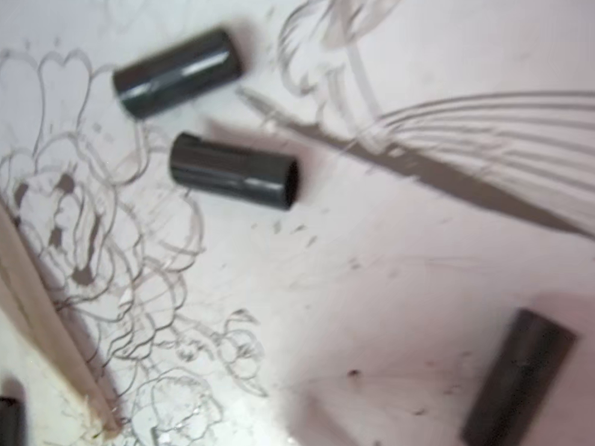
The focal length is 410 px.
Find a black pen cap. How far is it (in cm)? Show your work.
Location: (165, 80)
Opposite edges: (119, 99), (235, 50)
Size in the image = √((235 − 119)² + (99 − 50)²) = 126 px
Real size ≈ 3.5 cm
Depth = focal length × real size / size in the image = 410 × 3.5 / 126 = 11.4 cm
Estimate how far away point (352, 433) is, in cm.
11.5
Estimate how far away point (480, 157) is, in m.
0.102
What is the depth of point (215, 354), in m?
0.124
